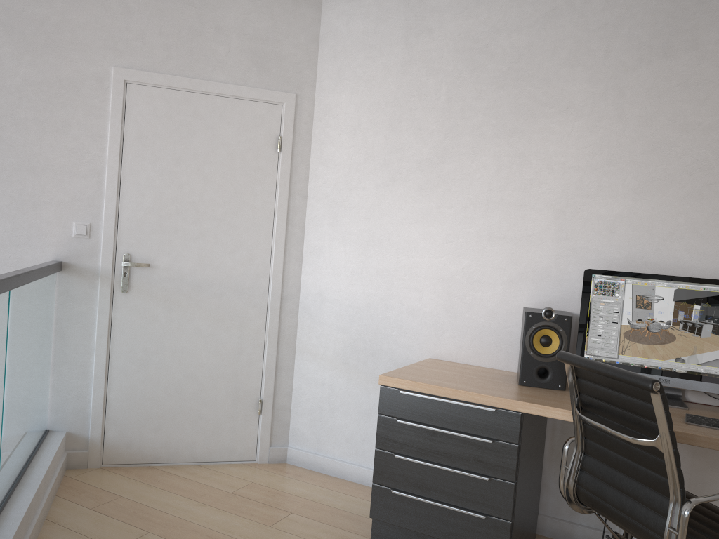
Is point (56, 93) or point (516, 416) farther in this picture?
point (56, 93)

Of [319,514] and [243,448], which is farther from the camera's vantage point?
[243,448]

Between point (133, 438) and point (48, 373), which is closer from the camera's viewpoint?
point (48, 373)

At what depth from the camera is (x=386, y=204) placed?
3.36 meters

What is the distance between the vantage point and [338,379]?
350cm

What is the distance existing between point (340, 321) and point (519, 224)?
113 centimetres

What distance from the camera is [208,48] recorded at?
3.39 metres

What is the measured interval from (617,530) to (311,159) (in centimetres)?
244

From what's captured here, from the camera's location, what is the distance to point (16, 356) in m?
2.45

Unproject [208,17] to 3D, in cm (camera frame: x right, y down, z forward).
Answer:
(-82, -137, 338)

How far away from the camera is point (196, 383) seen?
3.48m

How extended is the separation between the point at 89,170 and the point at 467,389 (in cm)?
222

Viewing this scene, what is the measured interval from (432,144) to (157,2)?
1.64 metres

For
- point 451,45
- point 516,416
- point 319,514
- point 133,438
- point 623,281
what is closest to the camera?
point 516,416

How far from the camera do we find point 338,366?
138 inches

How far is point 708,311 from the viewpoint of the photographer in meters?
2.54

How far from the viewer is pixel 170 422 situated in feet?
11.3

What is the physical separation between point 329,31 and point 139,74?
3.52 ft

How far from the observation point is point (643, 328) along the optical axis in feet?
8.61

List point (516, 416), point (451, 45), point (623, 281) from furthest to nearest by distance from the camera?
1. point (451, 45)
2. point (623, 281)
3. point (516, 416)

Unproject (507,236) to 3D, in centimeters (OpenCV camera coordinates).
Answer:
(73, -16, 306)

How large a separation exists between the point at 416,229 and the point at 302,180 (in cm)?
76

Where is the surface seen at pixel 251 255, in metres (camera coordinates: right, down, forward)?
(-0.61, -0.08, 3.52)
